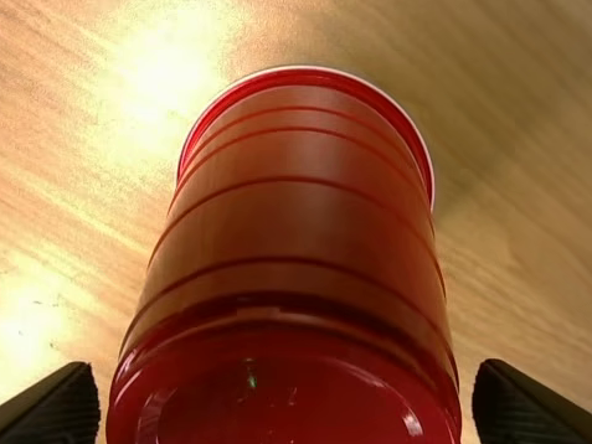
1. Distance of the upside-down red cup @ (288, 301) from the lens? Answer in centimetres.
7.6 cm.
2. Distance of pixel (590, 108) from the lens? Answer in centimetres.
16.0 cm.
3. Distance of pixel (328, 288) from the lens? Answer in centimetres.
7.9 cm.
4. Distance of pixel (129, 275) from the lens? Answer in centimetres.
20.2 cm.
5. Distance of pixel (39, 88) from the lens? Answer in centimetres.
16.7 cm.
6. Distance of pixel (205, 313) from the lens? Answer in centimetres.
7.7 cm.
